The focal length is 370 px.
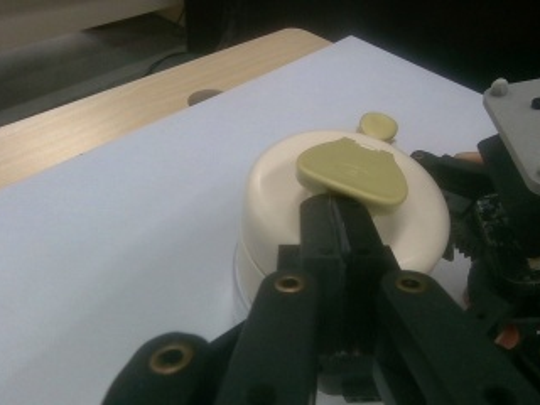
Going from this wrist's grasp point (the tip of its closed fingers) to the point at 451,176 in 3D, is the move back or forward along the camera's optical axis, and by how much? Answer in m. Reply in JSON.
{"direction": "forward", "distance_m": 0.058}

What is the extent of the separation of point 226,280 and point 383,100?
0.953 feet

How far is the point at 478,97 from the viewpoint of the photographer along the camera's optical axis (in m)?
0.446

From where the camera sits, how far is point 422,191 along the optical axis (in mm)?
131

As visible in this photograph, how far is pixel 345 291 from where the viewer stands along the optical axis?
7.7 cm

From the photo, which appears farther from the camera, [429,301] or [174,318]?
[174,318]

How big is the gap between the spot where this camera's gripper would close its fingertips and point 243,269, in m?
0.042

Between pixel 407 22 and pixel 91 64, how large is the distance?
54.07 inches

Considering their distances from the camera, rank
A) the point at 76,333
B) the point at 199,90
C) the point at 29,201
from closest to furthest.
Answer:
the point at 76,333, the point at 29,201, the point at 199,90

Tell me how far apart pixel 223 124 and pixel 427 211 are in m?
0.259

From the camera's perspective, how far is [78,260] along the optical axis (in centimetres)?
23.7

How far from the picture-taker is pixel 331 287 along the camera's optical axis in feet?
0.251

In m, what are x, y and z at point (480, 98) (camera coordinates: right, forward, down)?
(0.266, 0.444, -0.131)

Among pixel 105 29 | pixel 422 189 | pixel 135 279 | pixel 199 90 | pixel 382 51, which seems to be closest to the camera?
pixel 422 189

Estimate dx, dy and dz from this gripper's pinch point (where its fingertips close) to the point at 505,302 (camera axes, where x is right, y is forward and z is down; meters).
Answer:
(0.067, 0.011, 0.028)

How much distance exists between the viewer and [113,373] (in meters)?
0.194

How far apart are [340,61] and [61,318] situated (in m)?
0.411

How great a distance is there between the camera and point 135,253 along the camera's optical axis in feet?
0.801

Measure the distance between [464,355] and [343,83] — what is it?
1.367 ft

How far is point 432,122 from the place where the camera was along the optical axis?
39.3cm

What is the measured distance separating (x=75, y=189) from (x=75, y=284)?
8.1 centimetres

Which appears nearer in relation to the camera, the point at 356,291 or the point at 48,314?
the point at 356,291

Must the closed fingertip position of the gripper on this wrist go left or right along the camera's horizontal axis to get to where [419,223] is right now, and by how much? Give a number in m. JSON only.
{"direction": "right", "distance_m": 0.030}

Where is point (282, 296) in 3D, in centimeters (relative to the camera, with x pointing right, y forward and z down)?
(0.2, 6.7, 1.7)

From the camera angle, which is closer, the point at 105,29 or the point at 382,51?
the point at 382,51

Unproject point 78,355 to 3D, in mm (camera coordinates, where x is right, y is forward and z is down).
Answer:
(-100, 199, 81)

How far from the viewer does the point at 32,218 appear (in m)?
0.255
